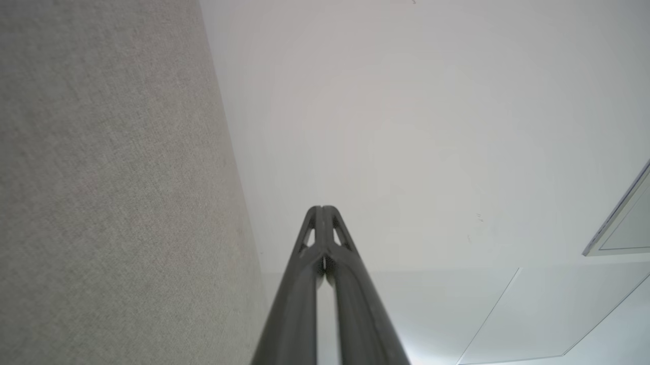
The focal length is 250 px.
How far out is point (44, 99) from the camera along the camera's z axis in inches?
4.87

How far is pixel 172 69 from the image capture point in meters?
0.233

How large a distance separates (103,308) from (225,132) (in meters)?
0.239

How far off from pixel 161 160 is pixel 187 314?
150mm

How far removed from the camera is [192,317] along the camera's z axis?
0.802 feet

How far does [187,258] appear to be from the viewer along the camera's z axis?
9.49 inches

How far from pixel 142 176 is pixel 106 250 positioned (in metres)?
0.057

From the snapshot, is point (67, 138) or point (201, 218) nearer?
point (67, 138)

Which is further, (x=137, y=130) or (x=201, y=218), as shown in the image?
(x=201, y=218)

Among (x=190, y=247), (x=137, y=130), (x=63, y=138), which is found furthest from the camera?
(x=190, y=247)

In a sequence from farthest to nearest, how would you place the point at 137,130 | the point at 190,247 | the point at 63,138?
the point at 190,247 → the point at 137,130 → the point at 63,138

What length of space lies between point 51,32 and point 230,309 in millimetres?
328

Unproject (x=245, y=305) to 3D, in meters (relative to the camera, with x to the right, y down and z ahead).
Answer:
(-0.122, 0.204, 0.383)

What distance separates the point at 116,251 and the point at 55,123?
88mm

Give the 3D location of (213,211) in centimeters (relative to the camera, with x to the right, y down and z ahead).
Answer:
(-13.0, 4.3, 29.4)

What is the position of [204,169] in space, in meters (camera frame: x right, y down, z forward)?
(-0.133, -0.006, 0.279)

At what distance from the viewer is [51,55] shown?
4.98 inches

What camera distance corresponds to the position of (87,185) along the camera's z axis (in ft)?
0.483

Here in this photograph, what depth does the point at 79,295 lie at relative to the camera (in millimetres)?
141

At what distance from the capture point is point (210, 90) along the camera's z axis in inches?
12.12

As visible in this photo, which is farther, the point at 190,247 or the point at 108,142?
the point at 190,247

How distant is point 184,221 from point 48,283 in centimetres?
11.5

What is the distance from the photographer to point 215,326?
286 millimetres
